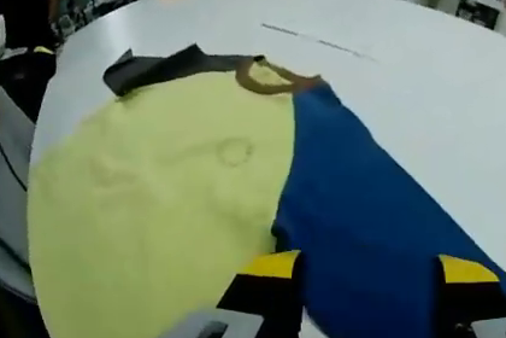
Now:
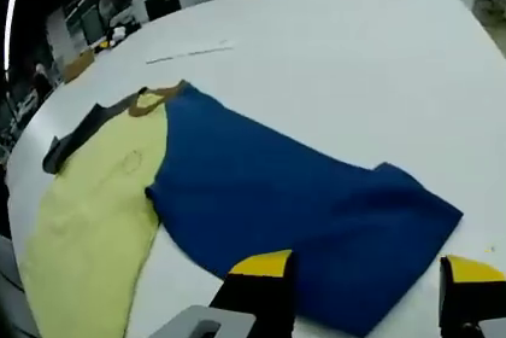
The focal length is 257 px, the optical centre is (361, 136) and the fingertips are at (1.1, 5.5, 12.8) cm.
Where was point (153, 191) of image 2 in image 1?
[284, 229]
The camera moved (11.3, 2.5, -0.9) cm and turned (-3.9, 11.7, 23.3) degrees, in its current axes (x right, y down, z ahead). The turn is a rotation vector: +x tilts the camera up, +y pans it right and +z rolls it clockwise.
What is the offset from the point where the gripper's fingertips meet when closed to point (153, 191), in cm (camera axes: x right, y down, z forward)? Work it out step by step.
In image 1: (284, 229)
Lens distortion: too large to triangulate
Estimated depth ~ 16.2 cm
Right of the camera ~ -17.8 cm
Down from the camera ~ 4.7 cm
From the fingertips = (right, down, depth) - fingertips = (-17.8, 4.7, 16.2) - (1.1, 5.5, 12.8) = (-18.9, -0.8, 3.4) cm
Would closing now pinch that exact spot? no
